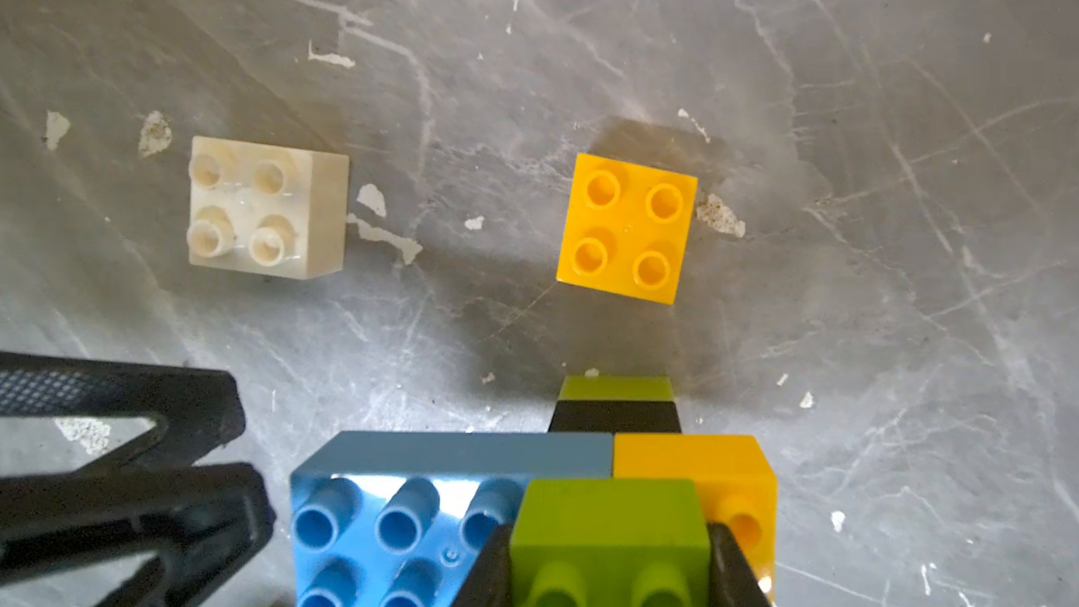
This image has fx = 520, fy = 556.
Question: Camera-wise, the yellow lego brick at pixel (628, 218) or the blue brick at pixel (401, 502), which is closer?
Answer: blue brick

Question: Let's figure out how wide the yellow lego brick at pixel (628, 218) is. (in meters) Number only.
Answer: 0.031

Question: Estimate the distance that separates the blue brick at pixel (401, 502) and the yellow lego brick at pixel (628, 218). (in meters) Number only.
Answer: 0.077

